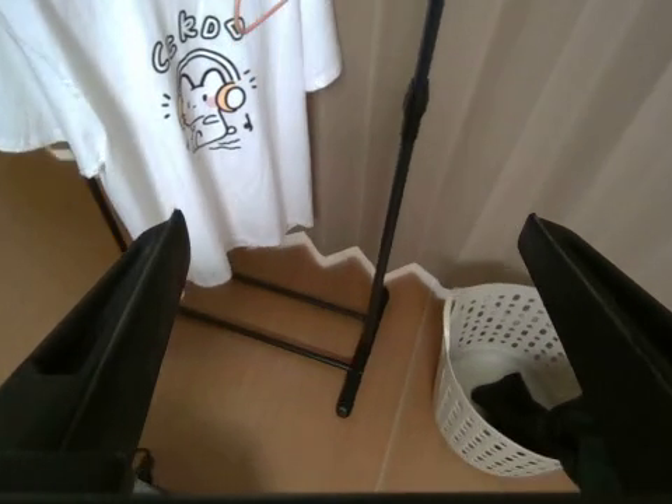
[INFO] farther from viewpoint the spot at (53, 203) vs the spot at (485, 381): the spot at (53, 203)
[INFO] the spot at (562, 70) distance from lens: 818 mm
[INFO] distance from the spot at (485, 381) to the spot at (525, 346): 136 mm
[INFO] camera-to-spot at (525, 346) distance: 1144 mm
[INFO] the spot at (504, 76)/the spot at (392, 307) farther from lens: the spot at (392, 307)
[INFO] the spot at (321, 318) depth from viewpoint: 1349 mm
